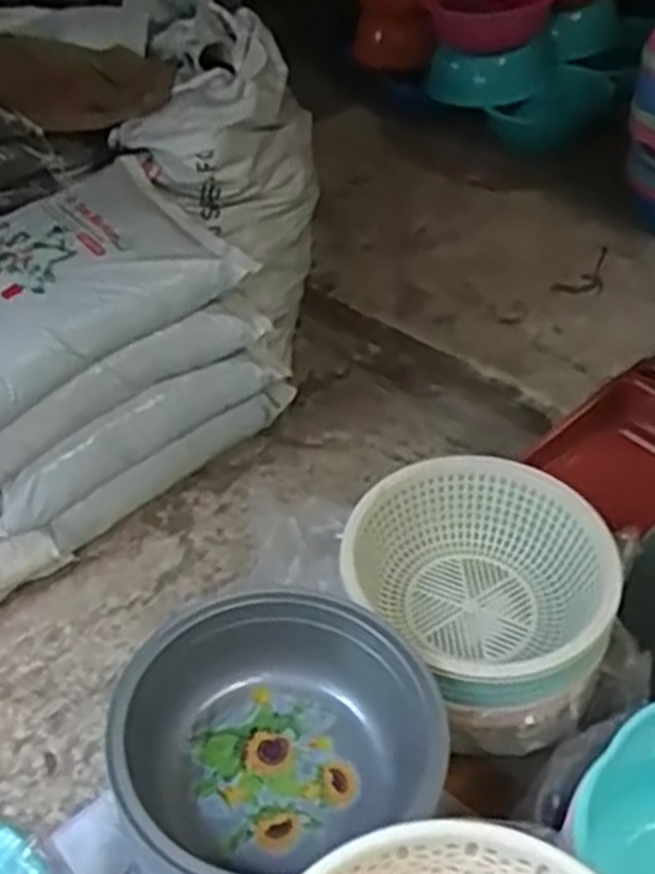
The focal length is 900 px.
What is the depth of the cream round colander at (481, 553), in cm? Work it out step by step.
Edges: (339, 565), (622, 565)
Actual size ≈ 26.3 cm
Size in the image = 622 − 339 = 283 px
Distance = focal length × actual size ÷ size in the image = 900 × 26.3 ÷ 283 = 83.6 cm
